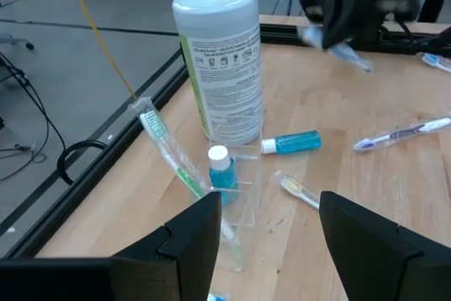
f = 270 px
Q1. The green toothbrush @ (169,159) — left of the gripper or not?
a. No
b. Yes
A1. b

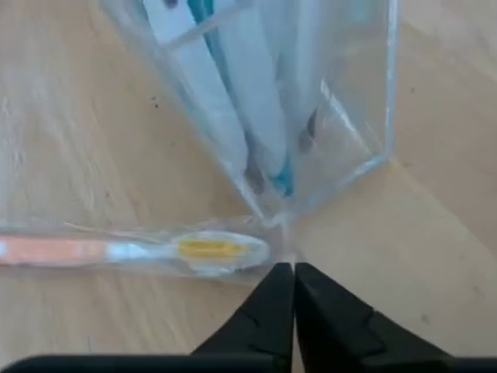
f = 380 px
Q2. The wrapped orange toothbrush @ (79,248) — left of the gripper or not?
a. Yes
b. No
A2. a

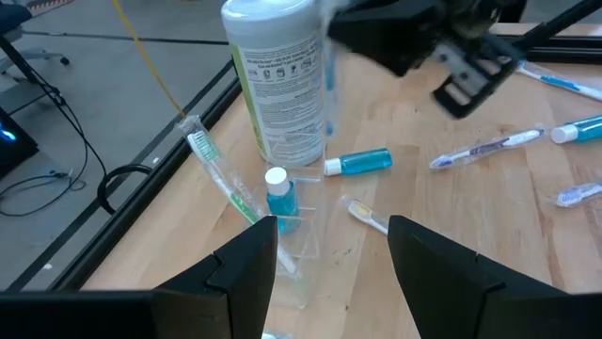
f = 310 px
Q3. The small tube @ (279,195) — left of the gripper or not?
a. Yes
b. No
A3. a

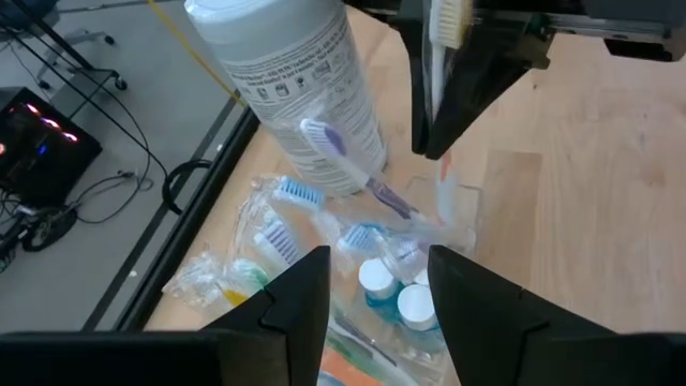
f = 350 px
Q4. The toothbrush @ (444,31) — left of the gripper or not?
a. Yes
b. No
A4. b

